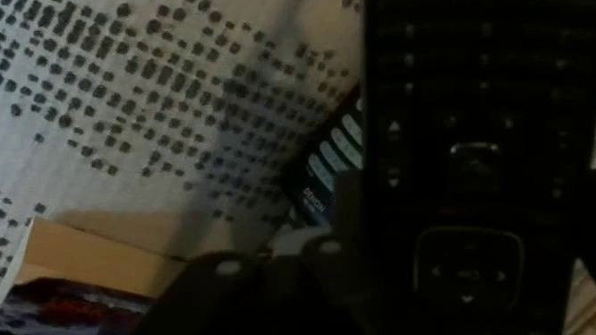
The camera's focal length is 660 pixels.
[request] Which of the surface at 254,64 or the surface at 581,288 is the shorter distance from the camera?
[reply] surface at 581,288
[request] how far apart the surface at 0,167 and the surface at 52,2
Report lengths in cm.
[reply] 7.8
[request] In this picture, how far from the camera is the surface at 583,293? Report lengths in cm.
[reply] 22.4
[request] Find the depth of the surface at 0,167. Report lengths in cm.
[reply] 30.6
